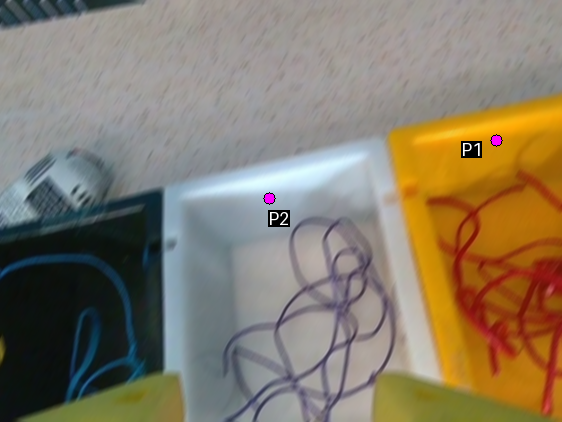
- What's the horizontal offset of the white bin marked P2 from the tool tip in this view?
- Left: 0.3 cm
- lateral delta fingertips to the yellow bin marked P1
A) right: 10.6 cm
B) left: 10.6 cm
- A) right: 10.6 cm
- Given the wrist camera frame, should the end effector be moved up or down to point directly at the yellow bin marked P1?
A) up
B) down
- A) up
